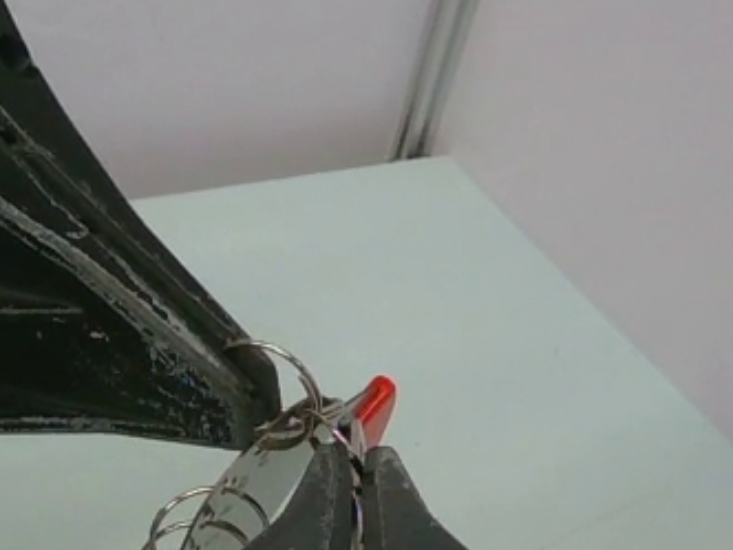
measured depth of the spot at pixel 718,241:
65.4 cm
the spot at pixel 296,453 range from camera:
15.5 cm
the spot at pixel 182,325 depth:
14.7 cm
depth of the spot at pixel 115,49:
71.6 cm
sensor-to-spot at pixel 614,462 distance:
63.0 cm
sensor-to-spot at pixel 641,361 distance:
72.5 cm
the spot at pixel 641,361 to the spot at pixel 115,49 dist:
50.2 cm
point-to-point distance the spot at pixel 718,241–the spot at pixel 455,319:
21.0 cm
